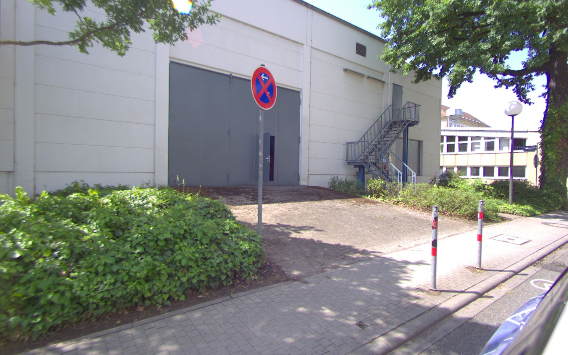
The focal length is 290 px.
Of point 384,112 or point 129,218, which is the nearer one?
point 129,218

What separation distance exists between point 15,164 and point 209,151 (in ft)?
17.6

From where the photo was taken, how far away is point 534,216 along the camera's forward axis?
379 inches

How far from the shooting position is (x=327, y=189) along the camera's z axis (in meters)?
11.6

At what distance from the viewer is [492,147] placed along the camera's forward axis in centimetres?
3417

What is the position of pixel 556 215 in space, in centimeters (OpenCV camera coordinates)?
(917, 134, 977)

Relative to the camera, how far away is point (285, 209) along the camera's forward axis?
7.67 m

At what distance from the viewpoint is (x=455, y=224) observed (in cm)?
755

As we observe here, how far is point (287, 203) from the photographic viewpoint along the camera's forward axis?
8.37 metres

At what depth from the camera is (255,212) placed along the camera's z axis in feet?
23.4

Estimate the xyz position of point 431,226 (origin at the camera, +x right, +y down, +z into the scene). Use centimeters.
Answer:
(371, 123, 721)

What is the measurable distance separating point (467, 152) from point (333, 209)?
29.4 metres

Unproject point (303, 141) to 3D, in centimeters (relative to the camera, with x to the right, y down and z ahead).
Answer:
(104, -141, 1332)

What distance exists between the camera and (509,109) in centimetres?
1075

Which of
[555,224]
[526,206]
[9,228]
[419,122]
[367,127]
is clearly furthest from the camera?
[419,122]

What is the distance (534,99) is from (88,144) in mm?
20986

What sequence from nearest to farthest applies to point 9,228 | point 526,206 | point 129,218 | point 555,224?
point 9,228
point 129,218
point 555,224
point 526,206

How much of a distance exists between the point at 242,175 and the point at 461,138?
35.5 m

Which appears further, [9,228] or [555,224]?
[555,224]

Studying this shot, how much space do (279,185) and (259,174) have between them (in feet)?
3.43

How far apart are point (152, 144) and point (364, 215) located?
6.96 meters

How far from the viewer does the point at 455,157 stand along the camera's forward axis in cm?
3191

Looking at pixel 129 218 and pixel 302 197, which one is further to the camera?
pixel 302 197
